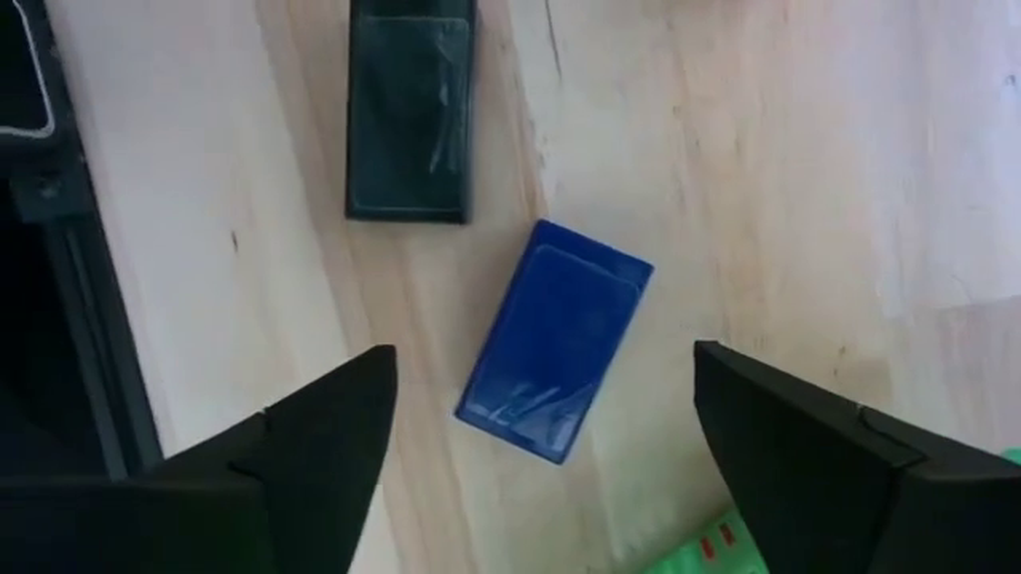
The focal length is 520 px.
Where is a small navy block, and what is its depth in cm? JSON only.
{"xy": [571, 297], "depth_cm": 14.4}
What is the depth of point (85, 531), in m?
0.036
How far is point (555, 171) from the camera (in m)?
0.162
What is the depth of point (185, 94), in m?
0.163
